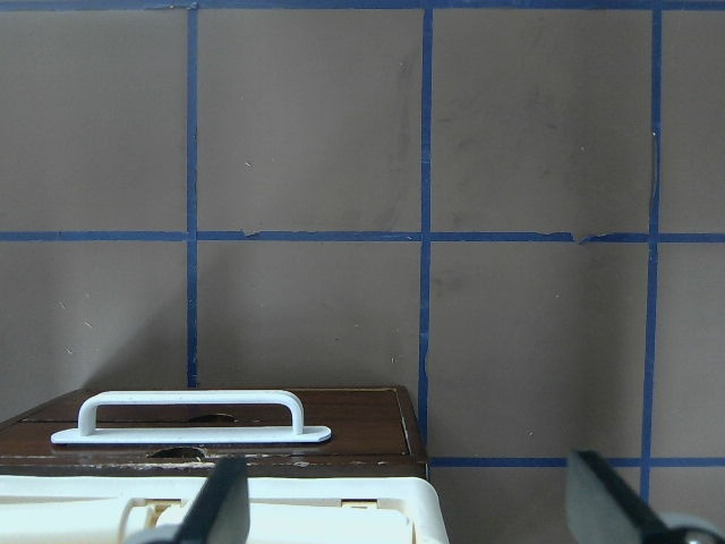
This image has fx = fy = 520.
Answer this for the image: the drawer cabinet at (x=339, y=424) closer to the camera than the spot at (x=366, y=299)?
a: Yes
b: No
a
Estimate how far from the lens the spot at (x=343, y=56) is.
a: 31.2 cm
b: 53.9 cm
b
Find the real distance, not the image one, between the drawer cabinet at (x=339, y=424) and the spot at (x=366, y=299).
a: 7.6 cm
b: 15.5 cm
b
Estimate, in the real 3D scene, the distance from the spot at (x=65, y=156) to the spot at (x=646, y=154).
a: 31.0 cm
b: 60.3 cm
b
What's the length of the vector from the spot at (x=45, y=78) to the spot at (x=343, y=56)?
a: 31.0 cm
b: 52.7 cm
a
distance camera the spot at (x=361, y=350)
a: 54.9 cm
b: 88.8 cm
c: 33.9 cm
a
